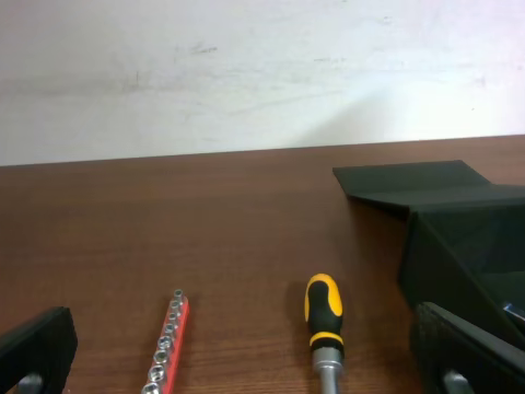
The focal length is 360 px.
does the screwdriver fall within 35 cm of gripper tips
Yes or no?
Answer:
yes
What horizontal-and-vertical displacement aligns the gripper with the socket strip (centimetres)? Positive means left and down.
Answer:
5.4, 14.7
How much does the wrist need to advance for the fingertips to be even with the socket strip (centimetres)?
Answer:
10.7
